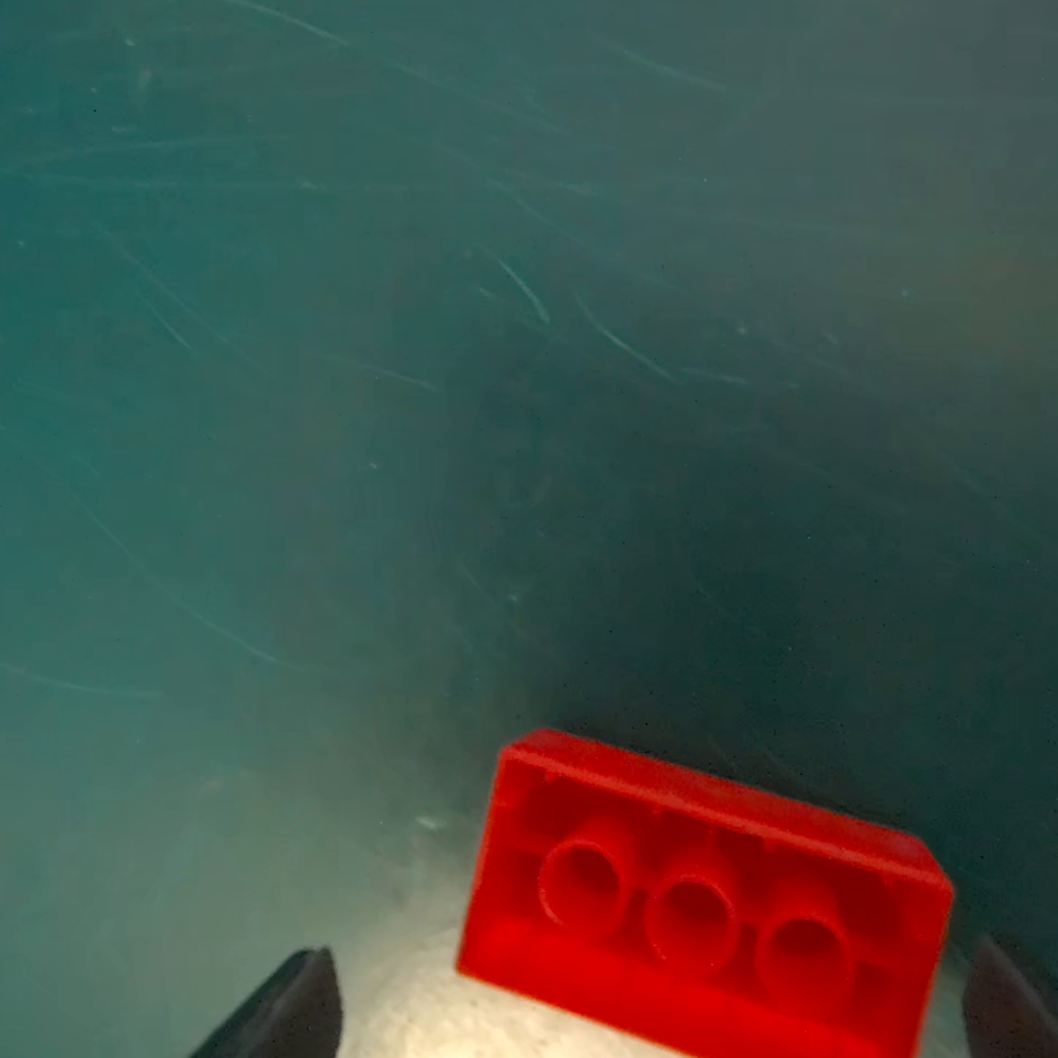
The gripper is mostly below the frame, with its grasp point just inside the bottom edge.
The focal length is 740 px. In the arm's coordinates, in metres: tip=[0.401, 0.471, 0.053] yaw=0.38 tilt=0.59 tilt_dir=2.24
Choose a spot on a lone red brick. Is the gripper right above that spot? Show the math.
Lone red brick: at (706, 926)
Spot straight below the gripper: (628, 954)
Offset right in the picture ≈ 0.011 m
Offset up in the picture ≈ 0.003 m
Picture right, in the arm's axes = (cos(yaw), sin(yaw)) = (cos(0.38), sin(0.38)) = (0.929, 0.371)
Picture up, in the arm's axes = (-sin(yaw), cos(yaw)) = (-0.371, 0.929)
Move = offset right × picture right + offset up × picture up = 0.011 × (0.929, 0.371) + 0.003 × (-0.371, 0.929) = (0.009, 0.007) m
Goal = tip + move = (0.401, 0.471) + (0.009, 0.007) = (0.410, 0.478) m
Length of the move = √(0.009² + 0.007²) = 0.011 m
Lined up (within 0.02 m)? 0.011 < 0.02, so yes
